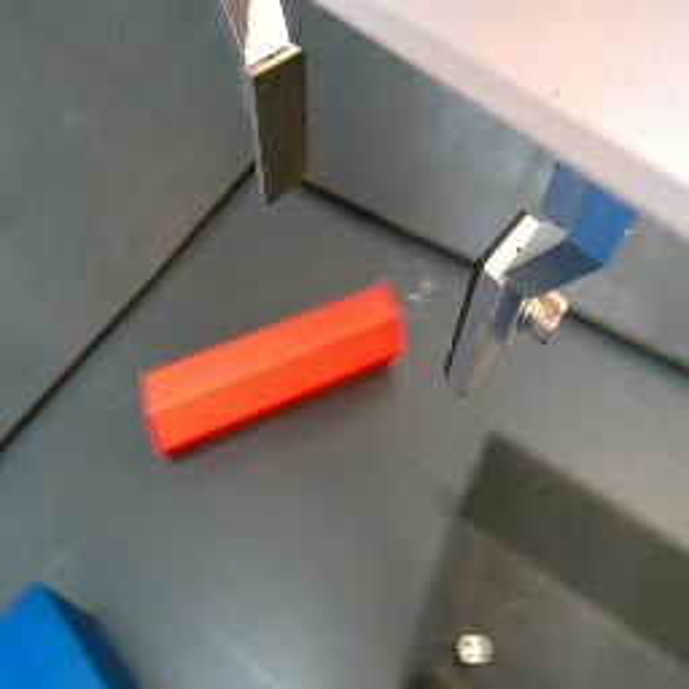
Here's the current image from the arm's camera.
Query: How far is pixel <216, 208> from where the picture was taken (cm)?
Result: approx. 36.3 centimeters
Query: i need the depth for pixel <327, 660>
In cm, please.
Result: approx. 20.4 centimeters
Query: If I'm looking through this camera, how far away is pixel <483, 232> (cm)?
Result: approx. 31.8 centimeters
